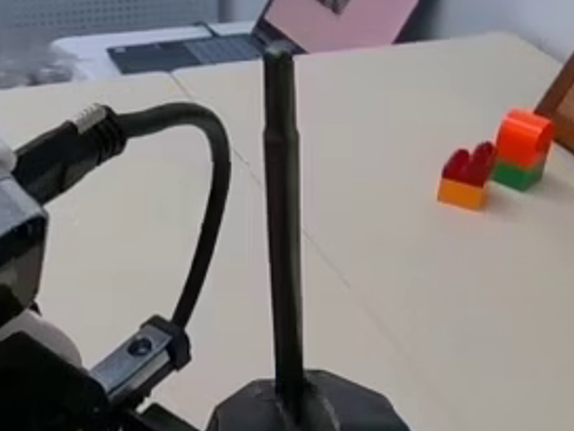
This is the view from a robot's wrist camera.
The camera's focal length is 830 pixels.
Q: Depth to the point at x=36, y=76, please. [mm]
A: 1220
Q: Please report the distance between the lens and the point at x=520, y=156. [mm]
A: 634
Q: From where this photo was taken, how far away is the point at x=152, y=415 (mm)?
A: 205
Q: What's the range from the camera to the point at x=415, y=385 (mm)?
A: 438
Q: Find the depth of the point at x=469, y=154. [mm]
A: 620
